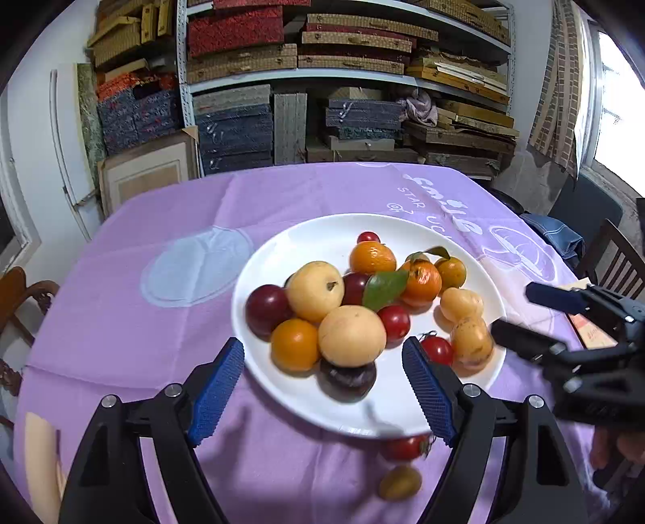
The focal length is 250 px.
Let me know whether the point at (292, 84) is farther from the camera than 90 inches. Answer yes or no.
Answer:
no
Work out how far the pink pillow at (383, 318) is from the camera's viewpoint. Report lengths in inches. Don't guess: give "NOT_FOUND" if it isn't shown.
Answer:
NOT_FOUND
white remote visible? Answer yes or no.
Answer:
no
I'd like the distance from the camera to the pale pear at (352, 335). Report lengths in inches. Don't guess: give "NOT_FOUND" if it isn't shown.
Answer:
approx. 5.9 inches
